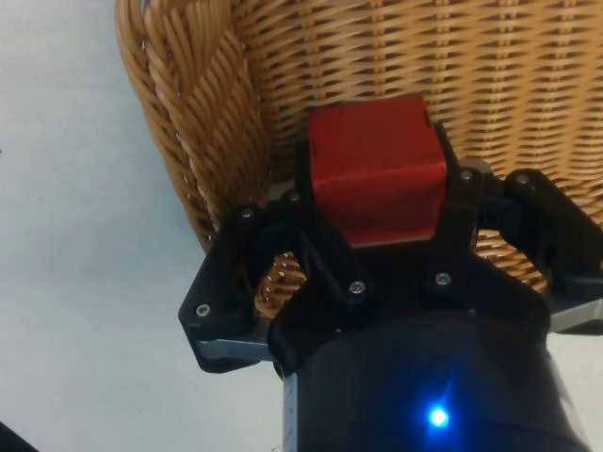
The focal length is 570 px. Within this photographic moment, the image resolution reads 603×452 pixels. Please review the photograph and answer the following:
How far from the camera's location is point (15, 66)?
24.8 centimetres

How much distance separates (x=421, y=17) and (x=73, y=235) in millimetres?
224

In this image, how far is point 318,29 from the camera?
0.734ft

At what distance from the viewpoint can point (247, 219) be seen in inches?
7.17

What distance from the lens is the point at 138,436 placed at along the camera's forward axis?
1.780 ft

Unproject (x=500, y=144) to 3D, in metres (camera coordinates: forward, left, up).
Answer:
(0.272, -0.093, 0.043)

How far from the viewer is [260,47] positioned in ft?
0.75

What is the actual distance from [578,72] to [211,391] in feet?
1.20

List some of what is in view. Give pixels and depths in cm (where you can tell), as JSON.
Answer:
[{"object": "basket wall", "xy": [203, 123], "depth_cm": 20.7}, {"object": "cube", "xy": [377, 169]}]

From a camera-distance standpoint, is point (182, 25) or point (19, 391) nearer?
point (182, 25)

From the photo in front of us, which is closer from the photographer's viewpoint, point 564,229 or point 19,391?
point 564,229

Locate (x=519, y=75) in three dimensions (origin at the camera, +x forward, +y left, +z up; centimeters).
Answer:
(24.6, -9.2, 6.8)

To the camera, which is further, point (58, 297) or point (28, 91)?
point (58, 297)

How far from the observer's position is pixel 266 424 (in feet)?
1.76

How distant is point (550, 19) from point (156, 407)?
1.384 ft

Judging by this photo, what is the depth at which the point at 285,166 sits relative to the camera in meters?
0.28

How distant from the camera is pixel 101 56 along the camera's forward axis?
0.809 feet
